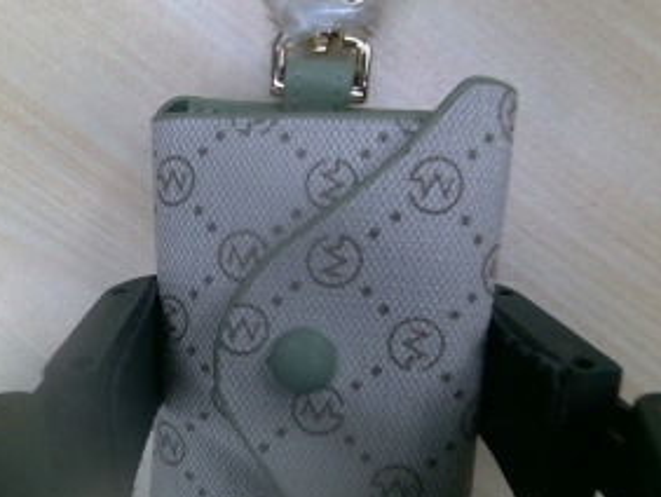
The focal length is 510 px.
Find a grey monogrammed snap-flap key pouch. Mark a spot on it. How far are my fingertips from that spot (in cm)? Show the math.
Where the fingertips would meet: pixel (299, 310), depth ≈ 11.2 cm
Grey monogrammed snap-flap key pouch: pixel (331, 209), depth ≈ 7.2 cm
Forward = object depth - fingertip depth = 7.2 - 11.2 = -4.0 cm
Right of the fingertips ≈ 0.1 cm
Down from the fingertips ≈ -1.7 cm
Straight-line distance = √(forward² + right² + down²) = √((-4.0)² + 0.1² + (-1.7)²) = 4.3 cm
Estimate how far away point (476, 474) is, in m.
0.12
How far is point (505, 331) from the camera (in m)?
0.08
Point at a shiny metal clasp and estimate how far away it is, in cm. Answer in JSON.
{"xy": [338, 41], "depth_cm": 8.2}
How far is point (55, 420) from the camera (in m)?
0.07
